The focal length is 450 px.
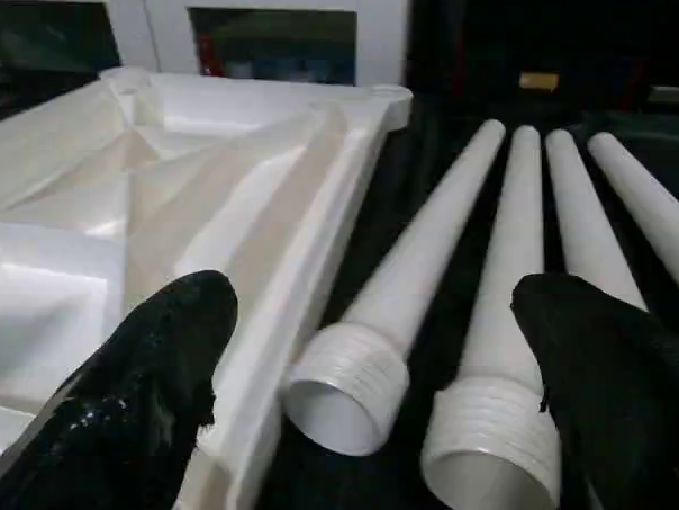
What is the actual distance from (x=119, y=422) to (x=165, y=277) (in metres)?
0.22

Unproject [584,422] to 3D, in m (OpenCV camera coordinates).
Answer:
(0.043, 0.029, 0.076)

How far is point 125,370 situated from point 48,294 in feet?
0.76

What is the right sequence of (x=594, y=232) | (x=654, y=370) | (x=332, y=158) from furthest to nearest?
1. (x=332, y=158)
2. (x=594, y=232)
3. (x=654, y=370)

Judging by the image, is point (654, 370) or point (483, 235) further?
point (483, 235)

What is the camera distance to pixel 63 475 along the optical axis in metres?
0.05

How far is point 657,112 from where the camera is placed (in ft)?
2.05

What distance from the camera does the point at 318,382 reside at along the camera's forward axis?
0.604 ft

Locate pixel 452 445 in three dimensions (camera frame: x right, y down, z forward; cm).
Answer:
(4.1, 6.9, 15.9)

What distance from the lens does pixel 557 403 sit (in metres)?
0.08

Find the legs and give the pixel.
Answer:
(435,268)

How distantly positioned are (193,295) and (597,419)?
7.5 centimetres

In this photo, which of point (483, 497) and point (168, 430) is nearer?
point (168, 430)

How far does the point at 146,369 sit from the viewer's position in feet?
0.22

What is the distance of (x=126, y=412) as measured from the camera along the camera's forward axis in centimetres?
6.2

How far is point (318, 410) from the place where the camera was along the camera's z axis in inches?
7.54

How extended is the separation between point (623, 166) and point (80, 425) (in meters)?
0.40

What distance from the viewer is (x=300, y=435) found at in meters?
0.19
